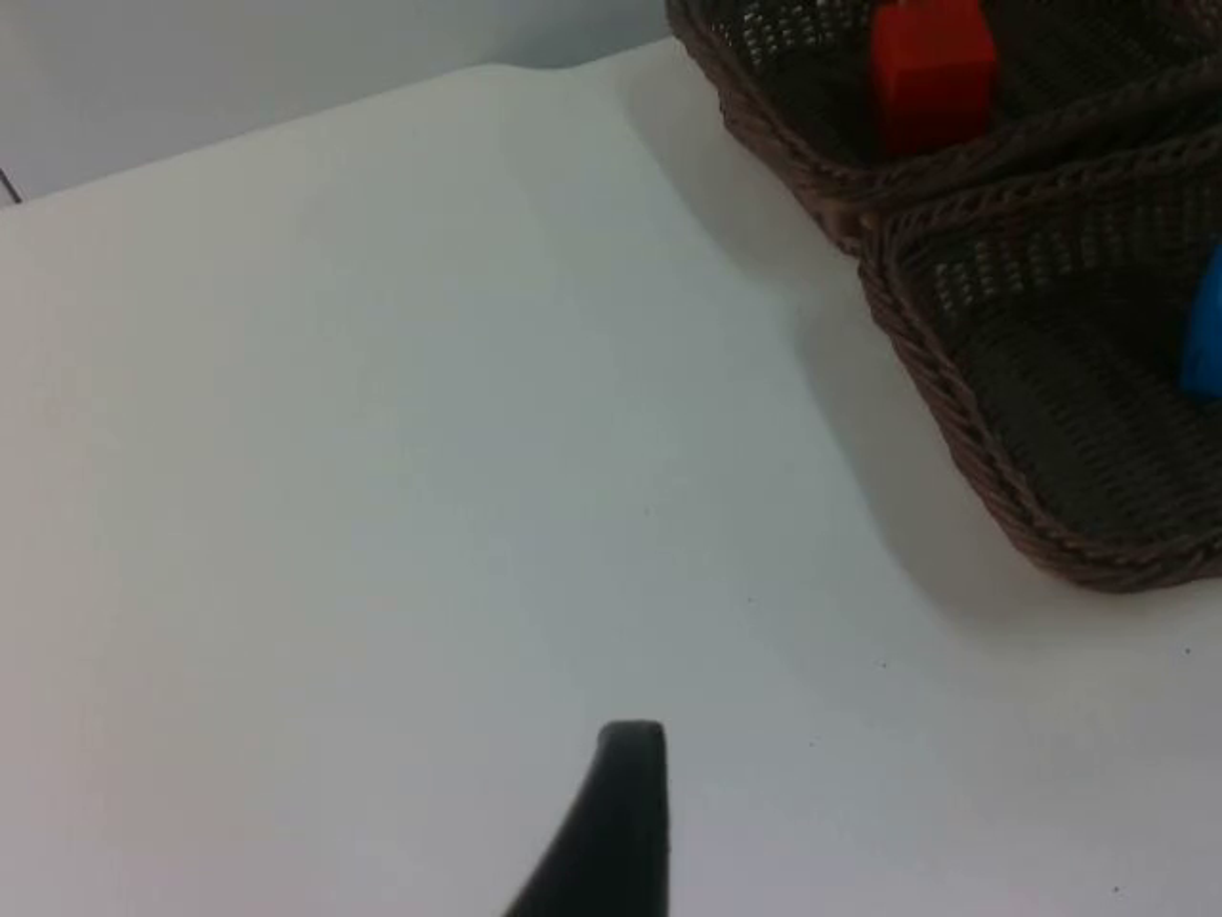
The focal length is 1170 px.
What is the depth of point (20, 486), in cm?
53.6
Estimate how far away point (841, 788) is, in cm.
42.1
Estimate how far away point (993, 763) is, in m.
0.422
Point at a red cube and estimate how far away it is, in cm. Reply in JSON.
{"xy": [932, 67], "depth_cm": 54.1}
